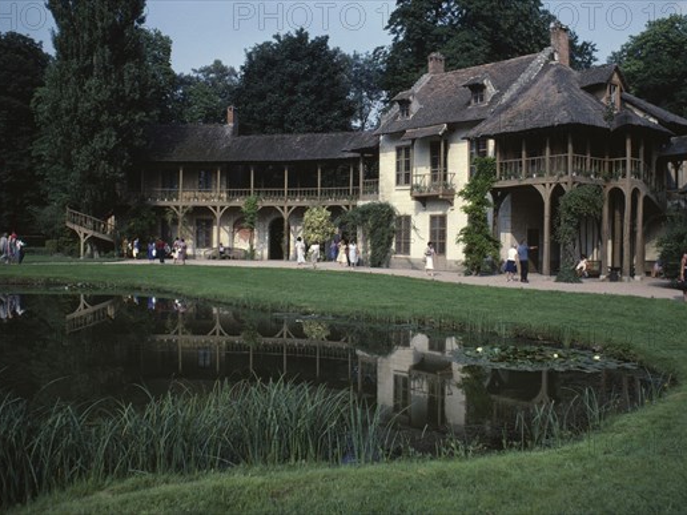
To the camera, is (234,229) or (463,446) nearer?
(463,446)

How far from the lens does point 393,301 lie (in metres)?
17.7

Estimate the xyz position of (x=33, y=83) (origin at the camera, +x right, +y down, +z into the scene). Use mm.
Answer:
(-20669, -11654, 46746)

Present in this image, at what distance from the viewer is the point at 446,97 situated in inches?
1241

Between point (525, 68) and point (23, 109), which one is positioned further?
point (23, 109)

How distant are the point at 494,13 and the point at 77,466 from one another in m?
38.1

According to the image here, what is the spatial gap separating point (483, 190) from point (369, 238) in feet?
27.7

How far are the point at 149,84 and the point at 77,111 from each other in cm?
424

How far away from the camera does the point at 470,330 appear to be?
14.7 m

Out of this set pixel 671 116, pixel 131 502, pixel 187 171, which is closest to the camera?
pixel 131 502

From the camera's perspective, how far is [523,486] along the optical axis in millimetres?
5298

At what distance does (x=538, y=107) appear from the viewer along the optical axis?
2544cm

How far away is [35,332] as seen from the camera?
580 inches

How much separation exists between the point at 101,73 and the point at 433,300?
26119 millimetres

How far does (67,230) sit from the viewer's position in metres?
39.9

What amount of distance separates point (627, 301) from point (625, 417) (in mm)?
9134

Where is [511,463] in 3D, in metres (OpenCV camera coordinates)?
(1.44, 1.77, 5.87)

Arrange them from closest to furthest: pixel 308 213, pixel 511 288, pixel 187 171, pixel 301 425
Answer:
pixel 301 425
pixel 511 288
pixel 308 213
pixel 187 171

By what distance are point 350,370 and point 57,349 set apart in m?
5.57

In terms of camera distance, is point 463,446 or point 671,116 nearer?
point 463,446

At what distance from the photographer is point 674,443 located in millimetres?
6193

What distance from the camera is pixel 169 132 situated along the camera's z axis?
4355 centimetres

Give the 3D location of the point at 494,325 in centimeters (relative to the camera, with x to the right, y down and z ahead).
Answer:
(316, 142, 1434)
